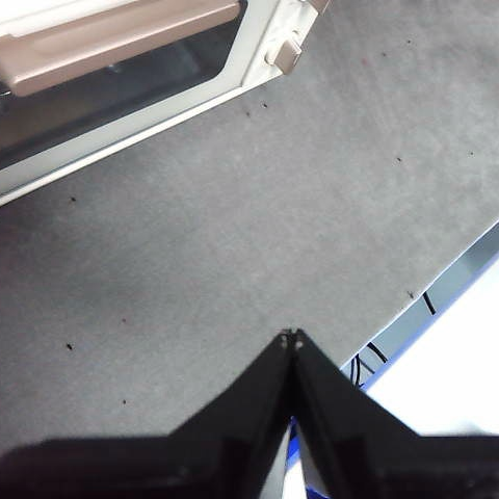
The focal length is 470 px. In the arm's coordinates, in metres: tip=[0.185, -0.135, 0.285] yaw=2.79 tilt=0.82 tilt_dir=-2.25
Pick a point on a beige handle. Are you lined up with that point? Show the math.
Beige handle: at (35, 61)
Where the gripper would land, going straight down: (174, 423)
Offset right in the image ≈ -0.098 m
Offset up in the image ≈ 0.143 m
Image right, in the arm's axes = (cos(yaw), sin(yaw)) = (cos(2.79), sin(2.79)) = (-0.939, 0.344)
Image up, in the arm's axes = (-sin(yaw), cos(yaw)) = (-0.344, -0.939)
Move = offset right × image right + offset up × image up = -0.098 × (-0.939, 0.344) + 0.143 × (-0.344, -0.939) = (0.043, -0.168) m
Target = tip + move = (0.185, -0.135) + (0.043, -0.168) = (0.228, -0.303) m
Length of the move = √(0.043² + (-0.168)²) = 0.173 m
Lined up (within 0.02 m)? 0.173 ≥ 0.02, so no
